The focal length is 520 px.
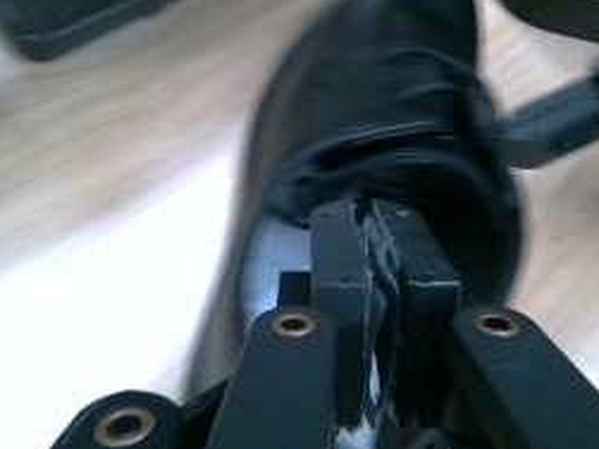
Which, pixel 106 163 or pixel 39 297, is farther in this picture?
pixel 106 163

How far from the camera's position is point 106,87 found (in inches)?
9.72

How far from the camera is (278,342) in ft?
0.232

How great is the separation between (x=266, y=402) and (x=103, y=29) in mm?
244

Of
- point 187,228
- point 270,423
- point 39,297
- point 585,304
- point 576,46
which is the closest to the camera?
point 270,423

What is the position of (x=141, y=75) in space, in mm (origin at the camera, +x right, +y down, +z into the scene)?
(-76, -72, 255)

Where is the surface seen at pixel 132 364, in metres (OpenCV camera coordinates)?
(-0.065, 0.054, 0.201)

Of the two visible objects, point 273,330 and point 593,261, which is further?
point 593,261

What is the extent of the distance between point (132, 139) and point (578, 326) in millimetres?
240

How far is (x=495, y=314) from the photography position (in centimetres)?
7.7

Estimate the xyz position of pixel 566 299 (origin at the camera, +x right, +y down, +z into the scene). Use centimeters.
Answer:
(14.0, 3.9, 26.7)

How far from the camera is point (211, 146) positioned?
249 mm

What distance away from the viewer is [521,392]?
2.37 inches

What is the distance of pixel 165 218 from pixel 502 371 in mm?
185

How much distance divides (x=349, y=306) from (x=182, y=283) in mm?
150

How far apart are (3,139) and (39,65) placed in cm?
4.2

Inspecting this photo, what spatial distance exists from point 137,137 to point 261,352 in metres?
0.194

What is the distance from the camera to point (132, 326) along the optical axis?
0.206m

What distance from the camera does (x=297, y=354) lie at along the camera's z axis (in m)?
0.069

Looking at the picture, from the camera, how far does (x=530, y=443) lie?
0.173 ft

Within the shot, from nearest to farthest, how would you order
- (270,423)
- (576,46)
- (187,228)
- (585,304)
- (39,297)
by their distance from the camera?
1. (270,423)
2. (39,297)
3. (187,228)
4. (585,304)
5. (576,46)

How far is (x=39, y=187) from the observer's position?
22.0 centimetres

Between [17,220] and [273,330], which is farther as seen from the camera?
[17,220]
